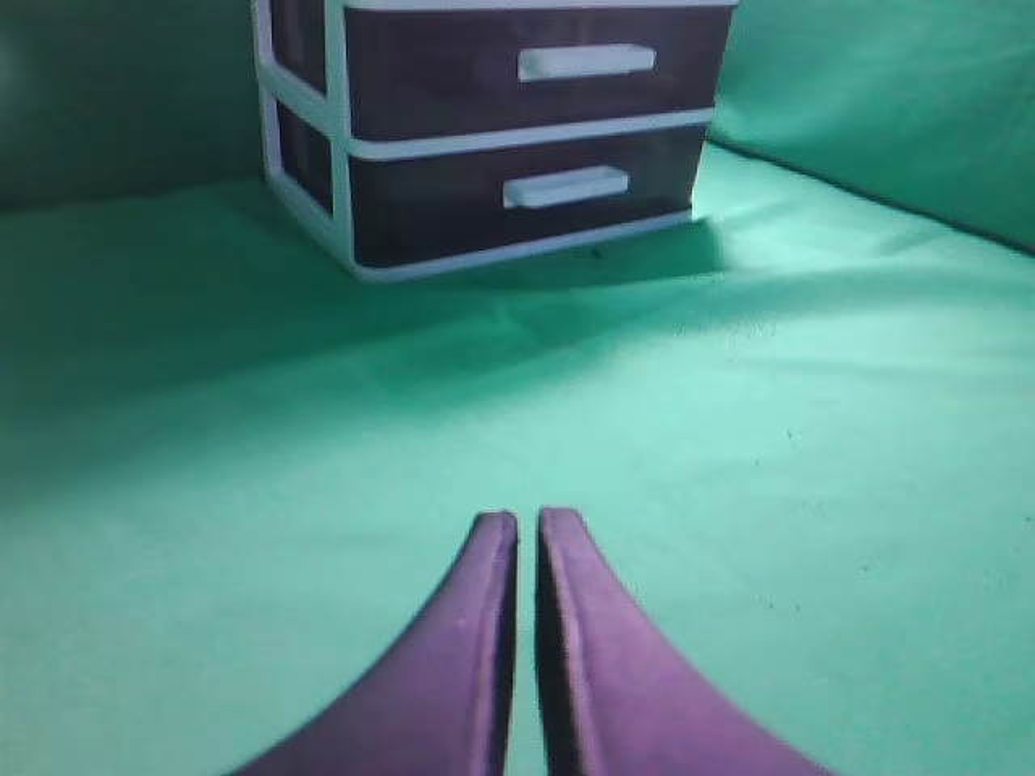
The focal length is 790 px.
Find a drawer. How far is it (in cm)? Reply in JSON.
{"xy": [426, 209], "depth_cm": 57.3}
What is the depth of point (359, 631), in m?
0.33
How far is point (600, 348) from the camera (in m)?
0.52
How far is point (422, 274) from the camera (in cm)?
59.5
